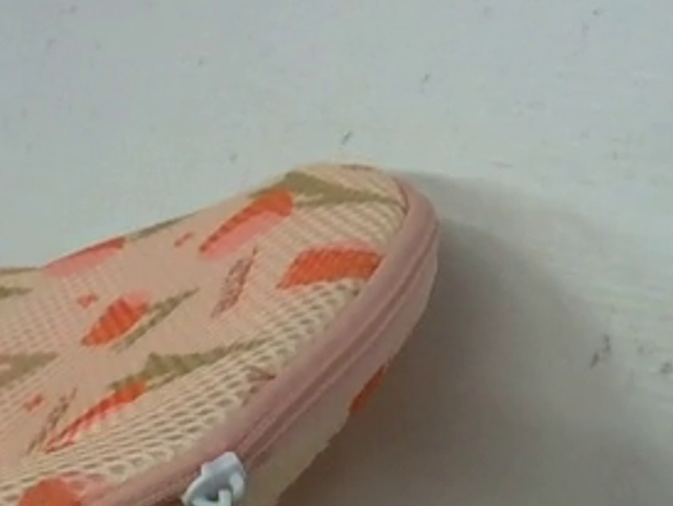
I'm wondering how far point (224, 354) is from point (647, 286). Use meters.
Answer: 0.099 m
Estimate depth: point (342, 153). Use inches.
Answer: 11.1 in
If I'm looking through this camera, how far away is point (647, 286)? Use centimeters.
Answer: 21.7 cm
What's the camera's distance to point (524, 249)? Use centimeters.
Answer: 23.7 cm
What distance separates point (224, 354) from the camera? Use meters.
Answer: 0.168 m
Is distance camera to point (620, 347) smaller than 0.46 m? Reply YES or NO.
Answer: YES
